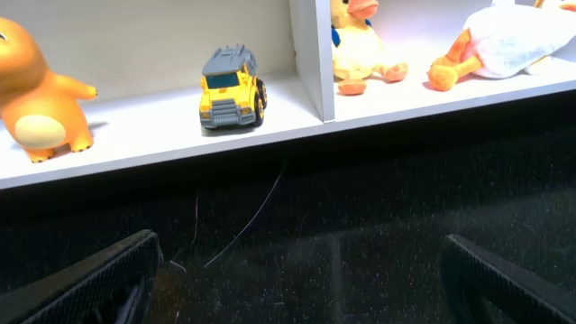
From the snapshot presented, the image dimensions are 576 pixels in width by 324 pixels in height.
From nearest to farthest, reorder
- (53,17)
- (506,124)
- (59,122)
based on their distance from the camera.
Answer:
(59,122) < (53,17) < (506,124)

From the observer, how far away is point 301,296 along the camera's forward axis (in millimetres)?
246

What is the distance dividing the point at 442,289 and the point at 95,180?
0.473m

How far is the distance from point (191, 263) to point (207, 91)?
0.572ft

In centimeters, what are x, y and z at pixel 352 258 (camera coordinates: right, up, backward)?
(6.0, -9.0, -27.2)

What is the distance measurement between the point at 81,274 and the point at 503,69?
0.390m

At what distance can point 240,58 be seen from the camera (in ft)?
0.979

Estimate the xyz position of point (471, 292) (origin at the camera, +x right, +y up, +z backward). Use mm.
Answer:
(51, -36, -82)

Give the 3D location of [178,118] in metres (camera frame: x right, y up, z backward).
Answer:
(-0.136, 0.054, -0.362)

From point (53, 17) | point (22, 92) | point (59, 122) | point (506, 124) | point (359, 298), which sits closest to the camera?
point (359, 298)

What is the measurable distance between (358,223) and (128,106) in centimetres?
36.1

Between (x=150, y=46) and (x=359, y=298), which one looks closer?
(x=359, y=298)

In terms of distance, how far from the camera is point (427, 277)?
0.248 metres

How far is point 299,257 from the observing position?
0.280 meters

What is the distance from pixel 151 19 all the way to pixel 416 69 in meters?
0.366

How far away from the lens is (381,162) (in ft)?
1.293

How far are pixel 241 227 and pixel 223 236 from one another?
0.86 inches

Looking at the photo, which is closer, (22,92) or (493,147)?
(22,92)

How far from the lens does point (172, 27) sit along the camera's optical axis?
41.2 centimetres

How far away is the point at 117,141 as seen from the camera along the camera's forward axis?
328 mm

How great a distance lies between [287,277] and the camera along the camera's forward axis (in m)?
0.263

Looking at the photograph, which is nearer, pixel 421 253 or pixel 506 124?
pixel 421 253

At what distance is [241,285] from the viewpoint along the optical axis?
0.261 meters
